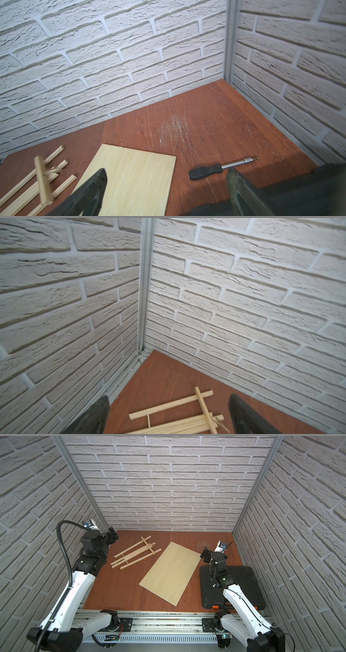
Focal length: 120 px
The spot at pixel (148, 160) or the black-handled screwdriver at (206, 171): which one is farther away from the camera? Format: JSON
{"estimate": "spot at pixel (148, 160)"}
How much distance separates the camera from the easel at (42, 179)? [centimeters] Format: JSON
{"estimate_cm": 40.0}
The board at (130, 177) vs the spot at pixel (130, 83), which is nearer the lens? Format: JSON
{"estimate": "board at (130, 177)"}
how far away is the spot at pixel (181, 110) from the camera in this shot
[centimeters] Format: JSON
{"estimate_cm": 50.5}
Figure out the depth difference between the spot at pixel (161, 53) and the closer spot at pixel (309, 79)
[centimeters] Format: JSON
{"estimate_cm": 18.6}
